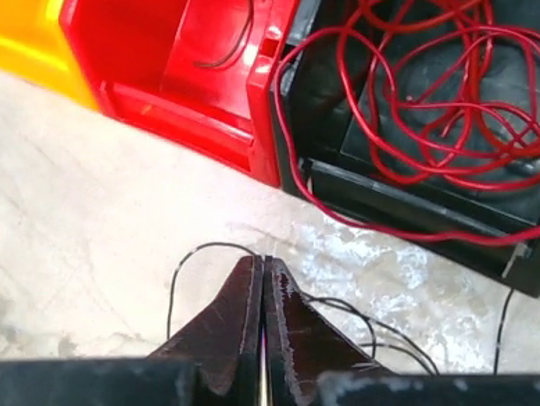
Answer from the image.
Find the depth of the surface at (2, 323). Report lengths in mm. -> 387 mm
How far is the surface at (157, 292) from where the picture was taken (mm)? -> 329 mm
what's the real distance the surface at (2, 323) to the surface at (468, 120)
Report lengths in mm. -> 341 mm
Is the distance from the camera to the surface at (468, 120) smaller than the distance from the camera to the surface at (97, 32)? Yes or no? -> yes
Estimate how far the surface at (97, 32) lies from the surface at (394, 47) in the physical scene. Report lengths in mm. -> 148 mm
Checking: how far is the surface at (394, 47) from my camera right now (mm)? -> 267 mm
